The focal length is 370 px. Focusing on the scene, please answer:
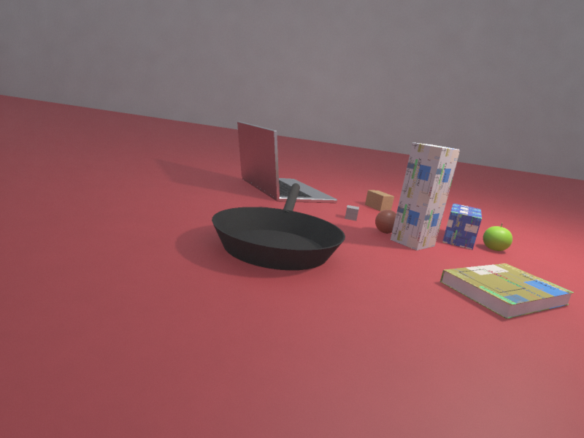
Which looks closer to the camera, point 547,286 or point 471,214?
point 547,286

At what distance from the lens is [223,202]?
3.096 feet

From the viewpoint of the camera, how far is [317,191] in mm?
1207

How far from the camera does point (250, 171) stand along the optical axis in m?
1.200

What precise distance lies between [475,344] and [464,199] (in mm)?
1260

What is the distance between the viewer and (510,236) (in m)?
0.853

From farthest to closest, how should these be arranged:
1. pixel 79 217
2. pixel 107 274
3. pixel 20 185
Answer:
pixel 20 185 > pixel 79 217 > pixel 107 274

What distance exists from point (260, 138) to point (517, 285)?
0.735 m

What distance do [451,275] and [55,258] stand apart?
1.994 feet

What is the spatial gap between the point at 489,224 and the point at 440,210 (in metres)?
0.465

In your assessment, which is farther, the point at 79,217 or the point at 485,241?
the point at 485,241

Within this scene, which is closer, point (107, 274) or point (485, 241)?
point (107, 274)

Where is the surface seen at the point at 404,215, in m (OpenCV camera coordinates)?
(0.244, -0.007, 0.807)

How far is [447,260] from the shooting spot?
29.66 inches

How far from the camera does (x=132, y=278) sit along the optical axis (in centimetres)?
49.2

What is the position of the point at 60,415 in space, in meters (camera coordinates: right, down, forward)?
(-0.172, 0.146, 0.275)

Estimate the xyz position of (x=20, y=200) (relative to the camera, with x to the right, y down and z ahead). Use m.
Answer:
(-0.537, -0.037, 0.731)

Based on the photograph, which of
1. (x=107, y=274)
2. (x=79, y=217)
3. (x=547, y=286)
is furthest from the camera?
(x=79, y=217)

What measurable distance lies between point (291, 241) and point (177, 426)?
0.457 meters

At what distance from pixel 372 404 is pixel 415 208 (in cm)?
52.7

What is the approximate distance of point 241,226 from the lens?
0.735 m

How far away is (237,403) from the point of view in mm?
311

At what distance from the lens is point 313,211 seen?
993 mm
